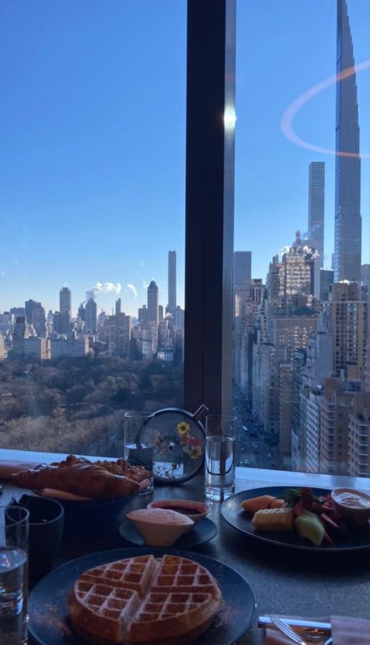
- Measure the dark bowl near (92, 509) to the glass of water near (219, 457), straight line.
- 0.289 m
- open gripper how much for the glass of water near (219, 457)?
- 0.047 m
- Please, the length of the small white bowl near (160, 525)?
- 0.082 m
